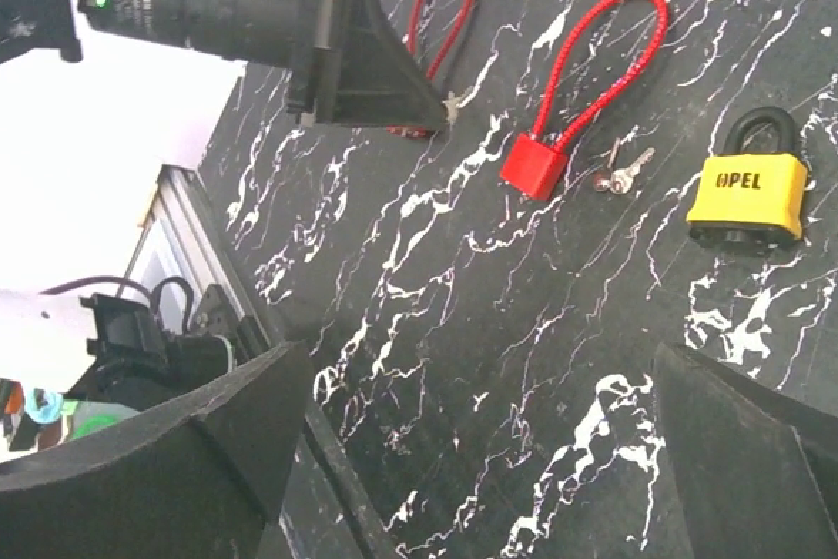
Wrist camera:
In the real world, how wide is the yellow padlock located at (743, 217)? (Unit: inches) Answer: 1.8 inches
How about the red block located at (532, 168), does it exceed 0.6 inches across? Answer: yep
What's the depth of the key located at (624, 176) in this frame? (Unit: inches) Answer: 14.0 inches
